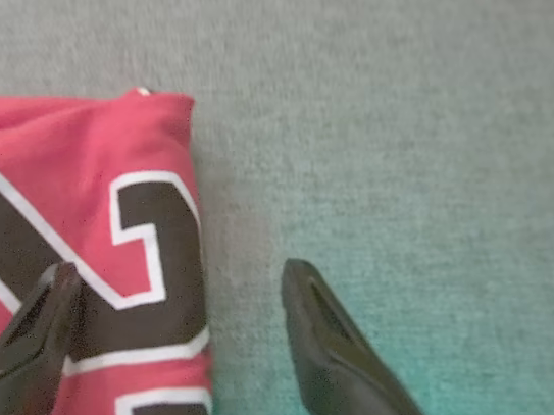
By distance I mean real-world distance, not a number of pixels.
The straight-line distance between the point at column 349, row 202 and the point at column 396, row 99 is 0.041 m.
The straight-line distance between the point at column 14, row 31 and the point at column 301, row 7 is 0.107 m.
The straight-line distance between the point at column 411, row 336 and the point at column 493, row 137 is 0.068 m.
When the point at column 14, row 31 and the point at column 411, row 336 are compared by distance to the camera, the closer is the point at column 411, row 336.
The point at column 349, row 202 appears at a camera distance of 0.150 m.
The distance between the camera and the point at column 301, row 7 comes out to 0.188 m.
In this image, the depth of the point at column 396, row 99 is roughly 0.169 m.
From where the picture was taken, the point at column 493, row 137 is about 0.165 m away.
